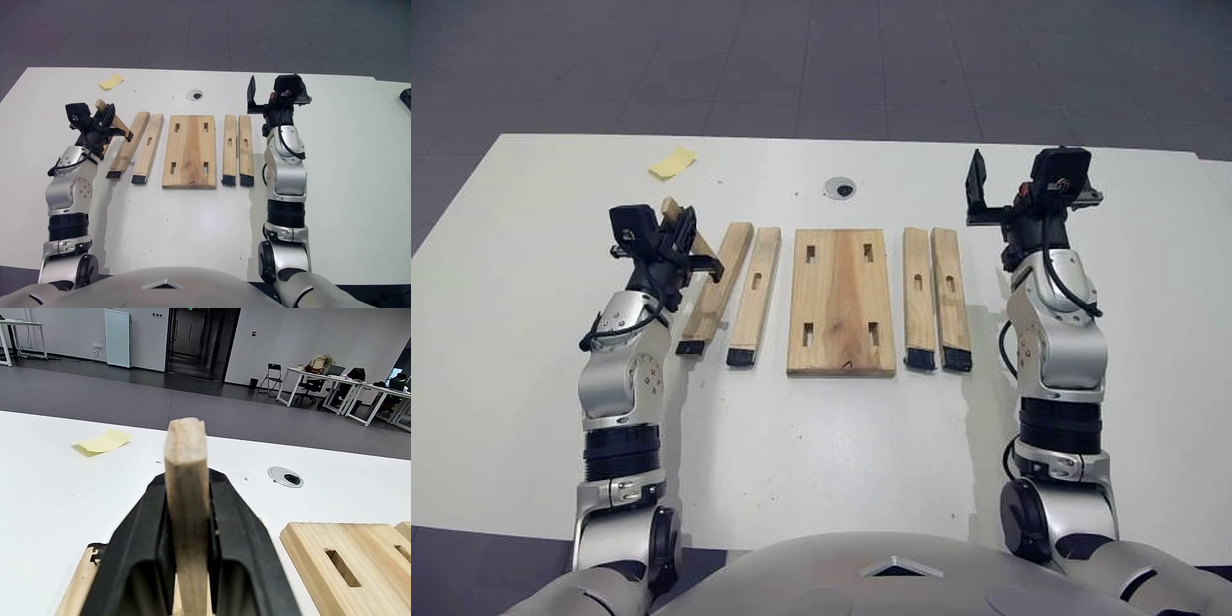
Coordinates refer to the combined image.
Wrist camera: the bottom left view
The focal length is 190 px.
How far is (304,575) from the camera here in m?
0.177

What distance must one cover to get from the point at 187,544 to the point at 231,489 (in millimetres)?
25

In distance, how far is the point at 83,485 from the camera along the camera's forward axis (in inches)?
9.93

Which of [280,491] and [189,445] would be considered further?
[280,491]

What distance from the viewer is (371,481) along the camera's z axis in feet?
1.249

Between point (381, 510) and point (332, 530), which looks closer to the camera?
point (332, 530)

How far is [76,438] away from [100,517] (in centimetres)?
19.3

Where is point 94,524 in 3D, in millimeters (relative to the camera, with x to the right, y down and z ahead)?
(-113, 61, 208)

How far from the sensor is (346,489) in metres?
0.341

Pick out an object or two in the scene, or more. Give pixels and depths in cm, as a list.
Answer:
- short wooden crossbar (186, 500): 6.1 cm

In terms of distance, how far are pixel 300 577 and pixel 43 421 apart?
18.62 inches

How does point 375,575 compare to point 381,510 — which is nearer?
point 375,575

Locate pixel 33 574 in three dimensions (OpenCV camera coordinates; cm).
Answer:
(-13.8, 8.8, 15.9)

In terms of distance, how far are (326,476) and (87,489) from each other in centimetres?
39.8

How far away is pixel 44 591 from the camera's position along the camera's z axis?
0.149 meters

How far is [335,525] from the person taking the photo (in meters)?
0.205

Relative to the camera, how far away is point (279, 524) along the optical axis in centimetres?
24.8

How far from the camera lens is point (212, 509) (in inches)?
2.61
